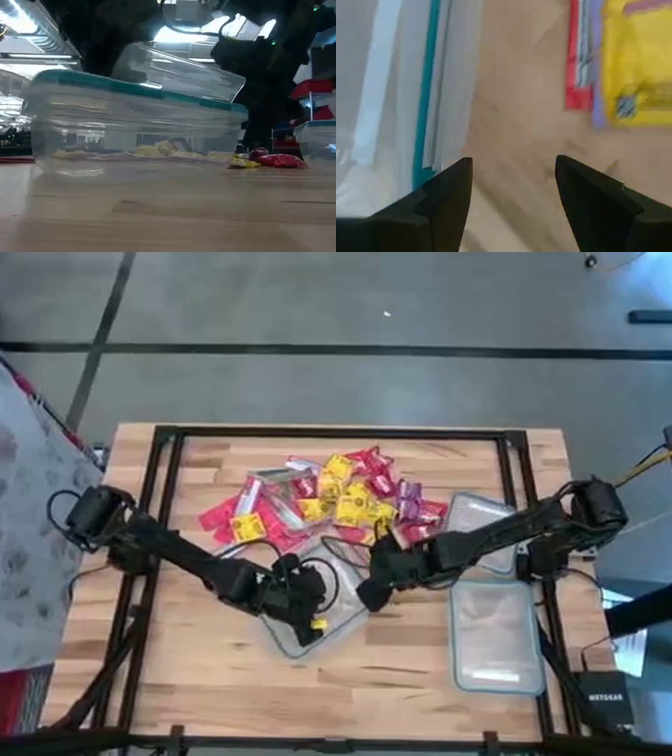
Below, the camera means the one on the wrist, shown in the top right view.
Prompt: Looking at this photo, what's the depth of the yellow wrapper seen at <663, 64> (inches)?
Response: 4.9 in.

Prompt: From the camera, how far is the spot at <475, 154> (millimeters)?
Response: 160 mm.

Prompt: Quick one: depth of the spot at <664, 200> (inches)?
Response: 5.0 in.

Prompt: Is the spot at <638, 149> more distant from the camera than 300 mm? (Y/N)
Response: N.

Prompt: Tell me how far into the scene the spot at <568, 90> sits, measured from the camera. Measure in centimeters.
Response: 14.3 cm.

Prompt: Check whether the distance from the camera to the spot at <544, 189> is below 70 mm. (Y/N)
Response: N.

